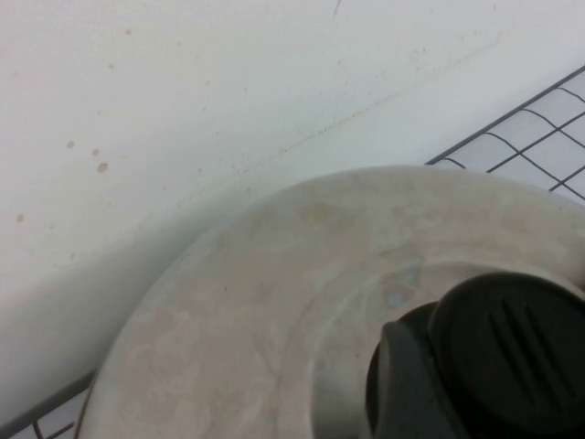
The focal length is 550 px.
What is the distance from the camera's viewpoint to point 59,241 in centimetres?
28.6

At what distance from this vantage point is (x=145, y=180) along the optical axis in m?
0.295

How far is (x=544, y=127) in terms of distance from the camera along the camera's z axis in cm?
57.6

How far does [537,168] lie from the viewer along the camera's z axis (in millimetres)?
532

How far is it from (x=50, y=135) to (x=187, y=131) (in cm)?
7.0

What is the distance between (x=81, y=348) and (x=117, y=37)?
20.3 centimetres

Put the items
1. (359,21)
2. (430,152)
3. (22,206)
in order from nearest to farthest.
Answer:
(22,206) < (359,21) < (430,152)

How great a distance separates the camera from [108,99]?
0.822 ft

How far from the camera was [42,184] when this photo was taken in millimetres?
260

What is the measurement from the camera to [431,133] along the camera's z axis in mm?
478

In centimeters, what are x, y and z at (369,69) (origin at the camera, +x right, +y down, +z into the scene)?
(5.2, -10.1, 35.5)

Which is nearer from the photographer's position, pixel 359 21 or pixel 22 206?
pixel 22 206

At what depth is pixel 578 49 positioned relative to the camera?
565 millimetres

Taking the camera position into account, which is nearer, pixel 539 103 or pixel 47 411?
pixel 47 411

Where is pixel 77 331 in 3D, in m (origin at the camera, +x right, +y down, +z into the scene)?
(-0.129, 0.064, 0.339)

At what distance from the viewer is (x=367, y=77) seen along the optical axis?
0.359m

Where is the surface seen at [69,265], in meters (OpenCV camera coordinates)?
(-0.119, 0.021, 0.301)

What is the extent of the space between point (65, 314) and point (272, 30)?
0.648ft

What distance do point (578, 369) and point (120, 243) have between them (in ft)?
0.848

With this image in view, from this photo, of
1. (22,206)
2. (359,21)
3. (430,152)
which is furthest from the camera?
(430,152)

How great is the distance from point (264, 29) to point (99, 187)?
0.115m

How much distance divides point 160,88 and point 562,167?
0.417 meters
